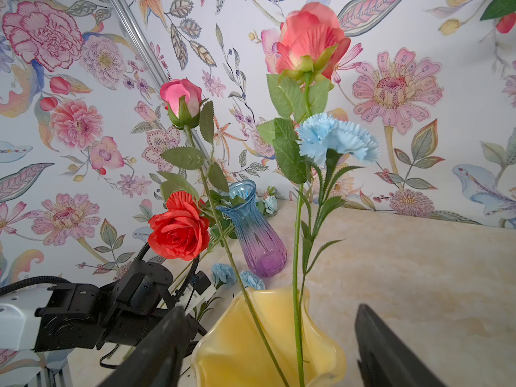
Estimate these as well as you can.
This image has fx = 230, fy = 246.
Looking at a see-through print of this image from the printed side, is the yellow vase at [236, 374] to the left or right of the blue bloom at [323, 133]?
left
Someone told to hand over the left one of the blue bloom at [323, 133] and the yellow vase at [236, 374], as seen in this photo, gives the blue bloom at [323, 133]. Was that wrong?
yes
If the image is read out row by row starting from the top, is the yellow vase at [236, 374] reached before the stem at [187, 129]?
no
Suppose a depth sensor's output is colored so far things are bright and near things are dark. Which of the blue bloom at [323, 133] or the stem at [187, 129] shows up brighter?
the stem
